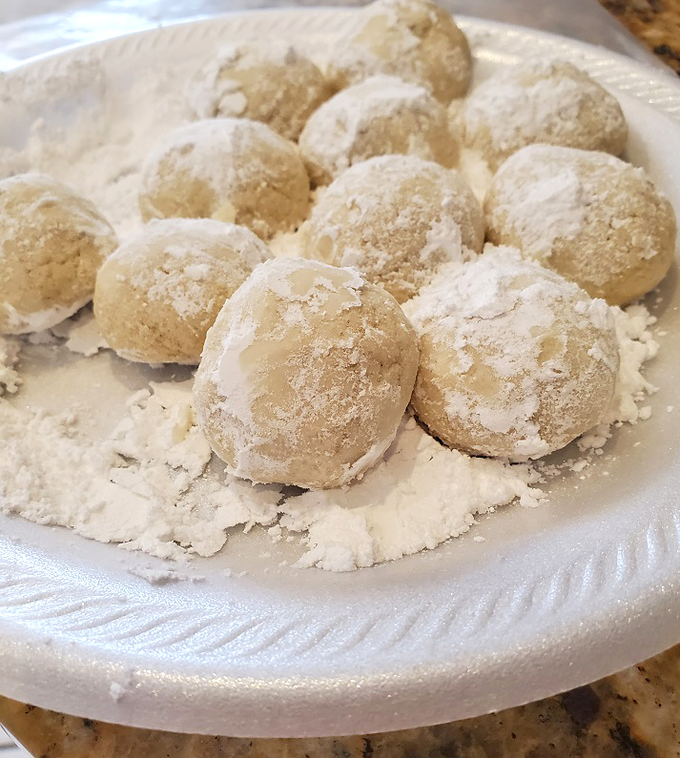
Q1. How far away does the surface at (43, 511) sit from the point where this was shot?
1. 8 cm
2. 31 cm
3. 16 cm
4. 4 cm
A1. 3.

Q2. What's the depth of the round cookie ball at (304, 375) in this frame?
1. 53 cm
2. 15 cm
3. 35 cm
4. 23 cm
A2. 2.

Q3. So how far away from us is the surface at (522, 326) in this picture?
1. 8 cm
2. 4 cm
3. 16 cm
A3. 3.

